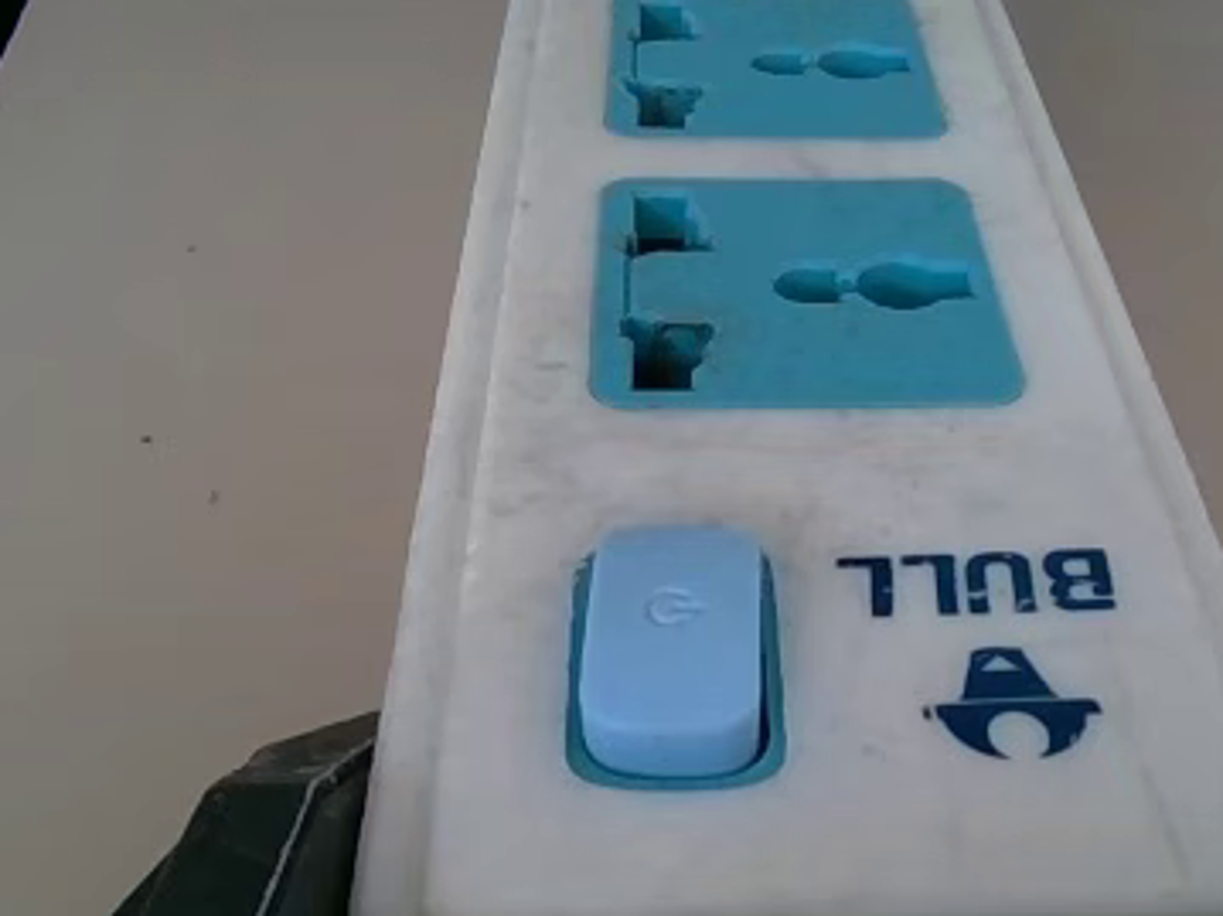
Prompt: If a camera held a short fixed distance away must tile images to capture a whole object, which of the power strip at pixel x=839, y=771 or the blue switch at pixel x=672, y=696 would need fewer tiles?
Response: The blue switch

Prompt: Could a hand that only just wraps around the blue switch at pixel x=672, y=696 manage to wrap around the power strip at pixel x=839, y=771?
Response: No

